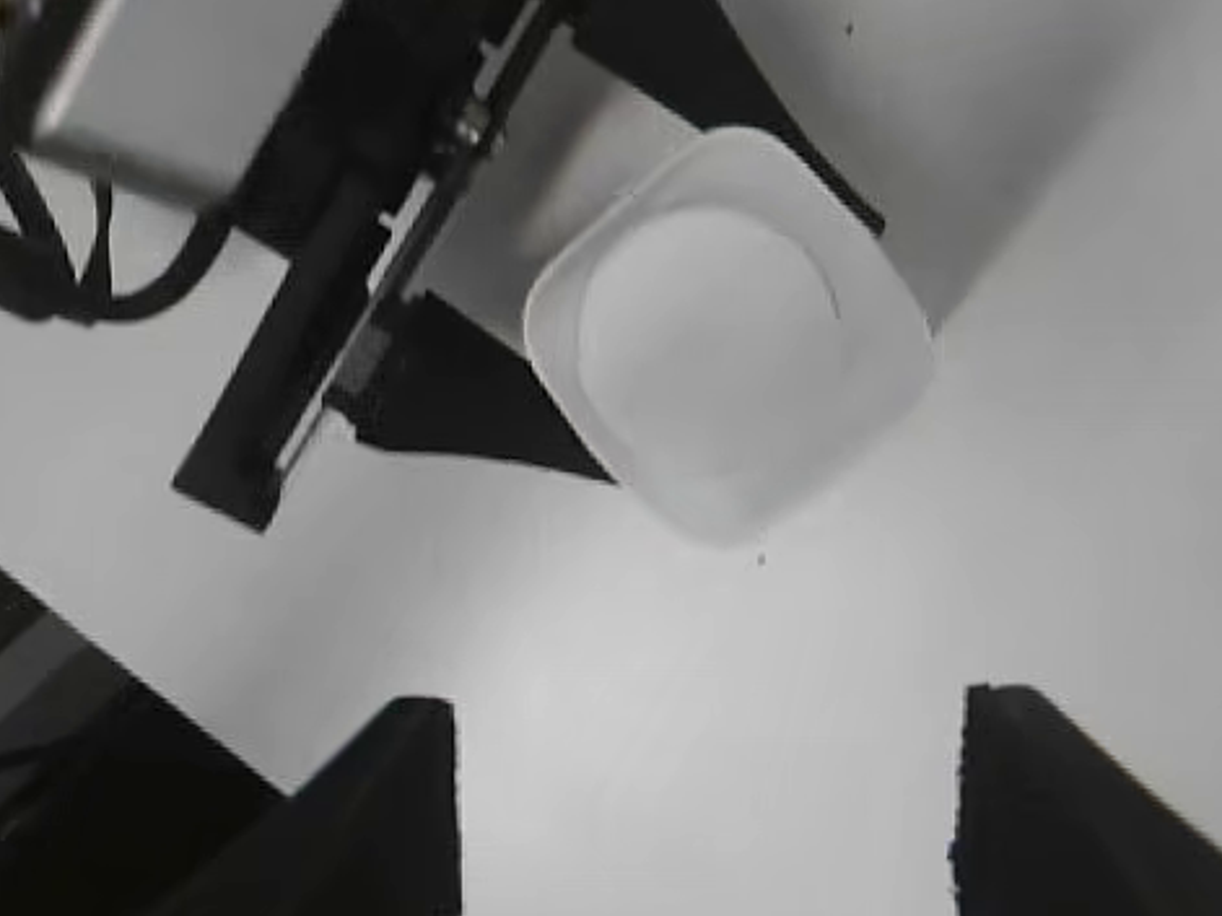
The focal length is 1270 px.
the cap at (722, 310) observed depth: 7 in
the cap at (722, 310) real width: 2 in
